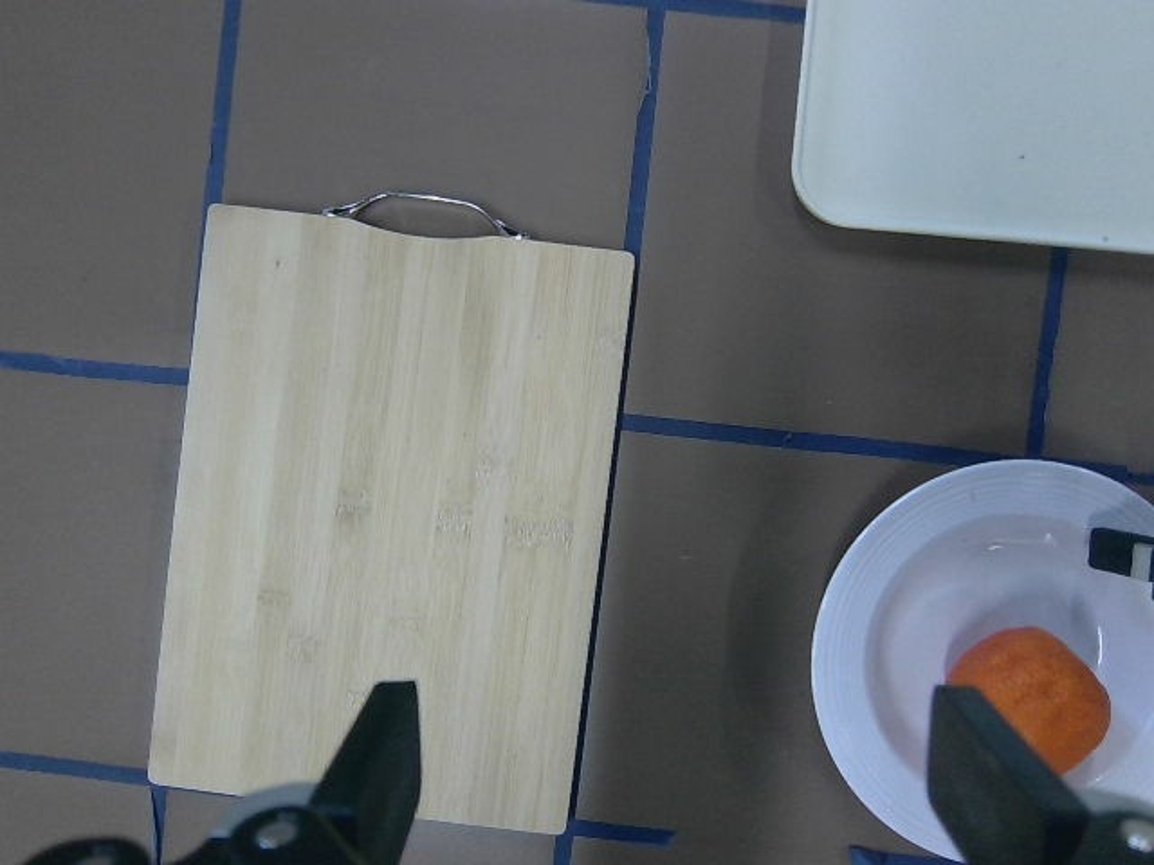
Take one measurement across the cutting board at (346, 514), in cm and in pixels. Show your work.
Actual span ≈ 24.2 cm
Edges: (177, 494), (599, 544)
Span in pixels = √((599 - 177)² + (544 - 494)²) = 425 px
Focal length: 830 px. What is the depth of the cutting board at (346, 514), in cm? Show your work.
Distance = focal length × actual span / span in pixels = 830 × 24.2 / 425 = 47.3 cm
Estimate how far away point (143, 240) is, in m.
0.479
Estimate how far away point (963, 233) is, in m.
0.468
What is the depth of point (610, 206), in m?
0.475
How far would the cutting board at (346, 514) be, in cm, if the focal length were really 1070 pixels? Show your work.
Distance = focal length × actual span / span in pixels = 1070 × 24.2 / 425 = 60.9 cm
